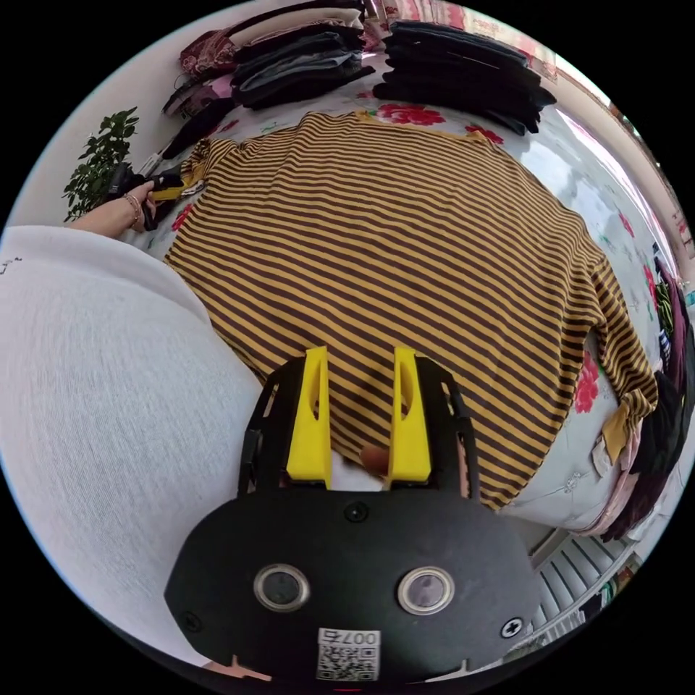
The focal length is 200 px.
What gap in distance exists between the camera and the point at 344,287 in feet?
0.70

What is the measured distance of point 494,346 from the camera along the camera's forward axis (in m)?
0.18

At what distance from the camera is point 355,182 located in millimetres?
215

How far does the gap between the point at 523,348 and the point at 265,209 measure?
1.276 ft

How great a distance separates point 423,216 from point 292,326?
201 mm

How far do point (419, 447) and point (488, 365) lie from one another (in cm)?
16.5

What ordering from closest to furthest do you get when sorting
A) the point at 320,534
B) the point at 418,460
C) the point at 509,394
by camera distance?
1. the point at 320,534
2. the point at 418,460
3. the point at 509,394

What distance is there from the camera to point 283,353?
0.22 m

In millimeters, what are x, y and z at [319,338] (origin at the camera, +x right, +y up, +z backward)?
(-31, 17, -209)

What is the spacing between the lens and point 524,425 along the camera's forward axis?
0.540 feet

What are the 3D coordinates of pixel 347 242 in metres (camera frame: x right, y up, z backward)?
(-0.002, 0.132, -0.218)

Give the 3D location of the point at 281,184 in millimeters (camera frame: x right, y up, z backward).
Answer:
(-104, 262, -238)

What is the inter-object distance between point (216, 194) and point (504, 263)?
500mm

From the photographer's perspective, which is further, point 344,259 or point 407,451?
point 344,259

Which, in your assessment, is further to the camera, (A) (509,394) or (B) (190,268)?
(B) (190,268)

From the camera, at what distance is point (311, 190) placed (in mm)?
229

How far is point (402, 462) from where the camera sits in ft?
0.20

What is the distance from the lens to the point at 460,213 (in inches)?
7.55

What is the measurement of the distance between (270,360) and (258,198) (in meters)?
0.27

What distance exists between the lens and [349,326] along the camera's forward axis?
20.7cm

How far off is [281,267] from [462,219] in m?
0.23

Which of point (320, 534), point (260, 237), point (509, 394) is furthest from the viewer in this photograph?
point (260, 237)
